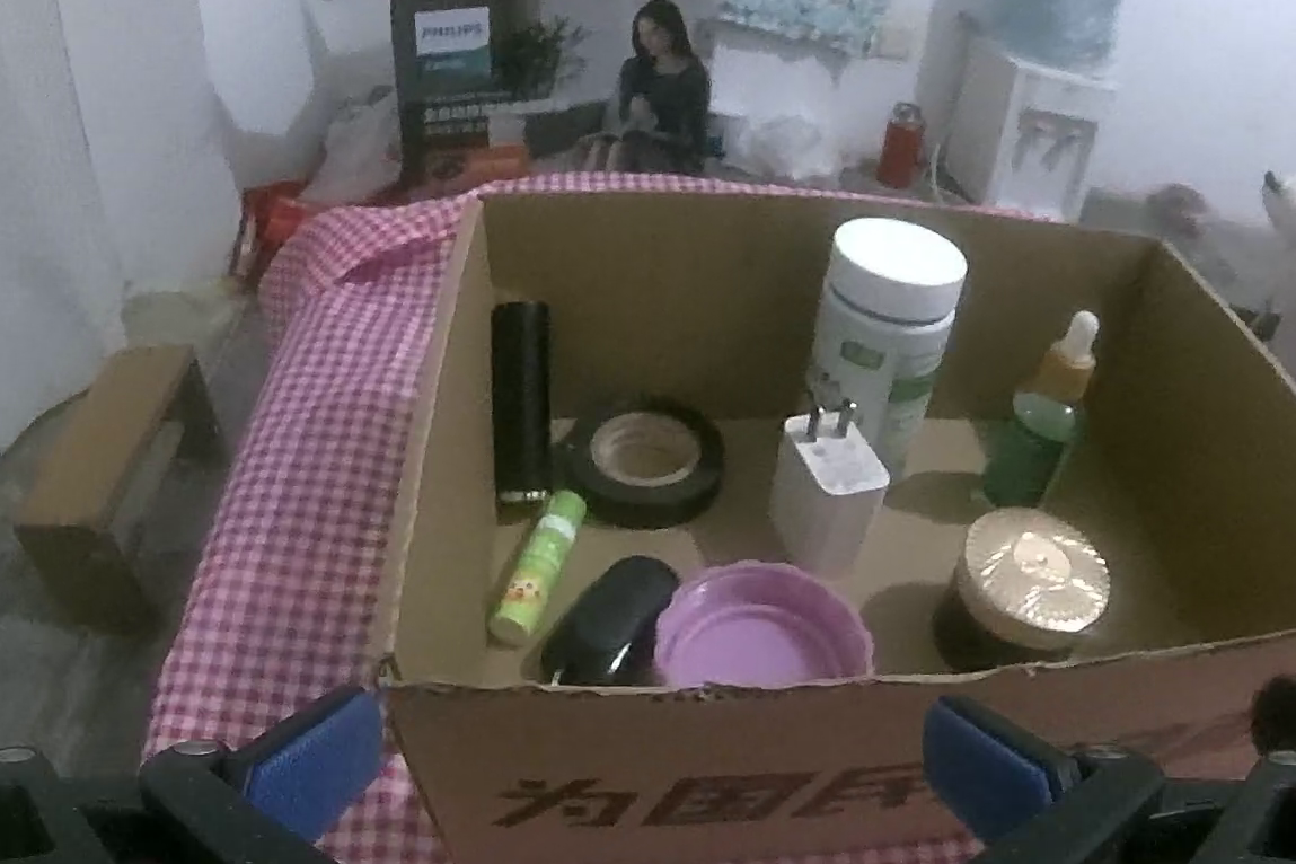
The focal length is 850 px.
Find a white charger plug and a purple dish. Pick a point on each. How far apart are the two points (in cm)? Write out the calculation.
White charger plug: pixel (826, 483), depth ≈ 28.3 cm
Purple dish: pixel (760, 628), depth ≈ 28.7 cm
Offset across the image ≈ 5.4 cm
Depth offset = 28.7 − 28.3 = 0.4 cm
Total distance = √(offset across the image² + depth offset²) = √(5.4² + 0.4²) = 5.4 cm
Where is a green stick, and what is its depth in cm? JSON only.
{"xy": [538, 563], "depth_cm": 29.1}
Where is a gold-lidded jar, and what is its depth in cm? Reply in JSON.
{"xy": [1029, 583], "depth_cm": 26.0}
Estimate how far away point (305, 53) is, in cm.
136.2
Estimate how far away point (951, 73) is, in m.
1.582
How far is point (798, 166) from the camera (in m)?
1.582
